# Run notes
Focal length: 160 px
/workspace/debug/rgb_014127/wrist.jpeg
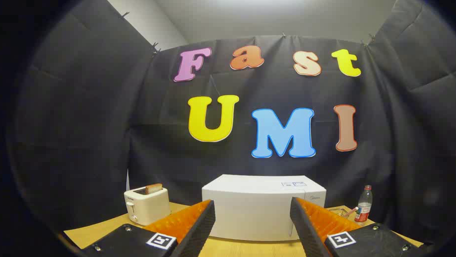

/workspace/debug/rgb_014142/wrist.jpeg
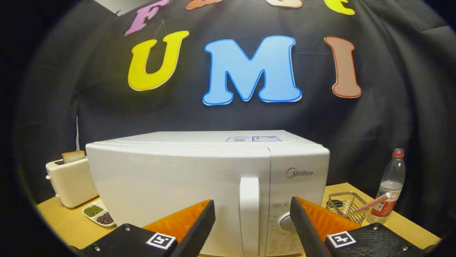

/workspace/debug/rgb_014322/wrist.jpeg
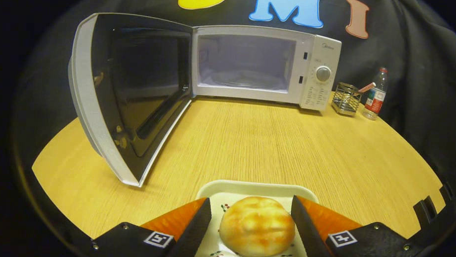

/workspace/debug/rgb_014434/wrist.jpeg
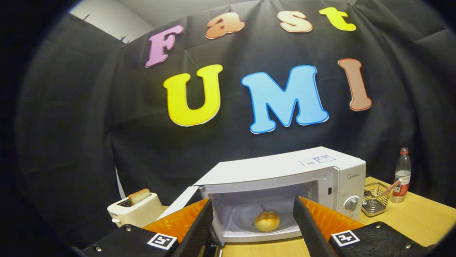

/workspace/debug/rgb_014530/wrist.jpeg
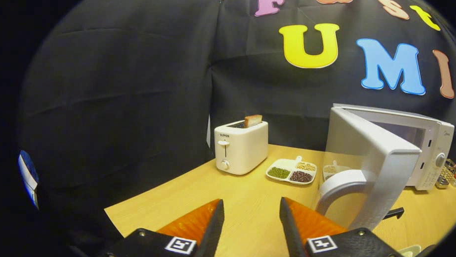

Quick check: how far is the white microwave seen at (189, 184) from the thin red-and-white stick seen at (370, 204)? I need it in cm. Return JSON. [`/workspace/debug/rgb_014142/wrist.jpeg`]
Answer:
{"estimate_cm": 29.6}
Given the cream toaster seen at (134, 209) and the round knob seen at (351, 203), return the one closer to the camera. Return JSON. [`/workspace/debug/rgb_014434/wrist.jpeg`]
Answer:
{"estimate": "round knob"}
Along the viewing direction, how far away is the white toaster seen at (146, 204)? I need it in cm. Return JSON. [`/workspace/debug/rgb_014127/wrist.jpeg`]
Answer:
{"estimate_cm": 48.9}
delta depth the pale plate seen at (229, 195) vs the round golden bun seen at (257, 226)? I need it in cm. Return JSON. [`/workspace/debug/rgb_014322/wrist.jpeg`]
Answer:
{"estimate_cm": 8.5}
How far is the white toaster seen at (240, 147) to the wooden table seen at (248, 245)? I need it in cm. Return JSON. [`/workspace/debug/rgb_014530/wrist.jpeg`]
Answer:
{"estimate_cm": 28.8}
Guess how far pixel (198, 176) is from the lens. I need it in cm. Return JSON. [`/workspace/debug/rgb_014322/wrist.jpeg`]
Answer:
{"estimate_cm": 23.0}
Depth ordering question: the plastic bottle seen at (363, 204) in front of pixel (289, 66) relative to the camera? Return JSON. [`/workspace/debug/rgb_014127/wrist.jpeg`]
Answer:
{"estimate": true}
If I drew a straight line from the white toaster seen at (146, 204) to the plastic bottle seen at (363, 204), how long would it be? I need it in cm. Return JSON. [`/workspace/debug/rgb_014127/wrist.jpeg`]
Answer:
{"estimate_cm": 82.9}
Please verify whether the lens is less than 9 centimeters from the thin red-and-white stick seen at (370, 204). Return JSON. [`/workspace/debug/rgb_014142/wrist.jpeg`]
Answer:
{"estimate": false}
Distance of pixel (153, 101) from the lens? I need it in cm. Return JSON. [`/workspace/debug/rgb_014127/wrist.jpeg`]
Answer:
{"estimate_cm": 99.7}
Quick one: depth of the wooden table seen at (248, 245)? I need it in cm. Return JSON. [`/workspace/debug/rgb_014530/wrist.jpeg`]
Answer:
{"estimate_cm": 21.6}
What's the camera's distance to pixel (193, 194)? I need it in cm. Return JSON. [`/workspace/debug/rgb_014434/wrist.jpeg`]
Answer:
{"estimate_cm": 28.5}
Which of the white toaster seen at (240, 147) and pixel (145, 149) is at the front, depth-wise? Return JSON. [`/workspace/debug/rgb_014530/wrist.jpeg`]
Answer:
{"estimate": "white toaster seen at (240, 147)"}
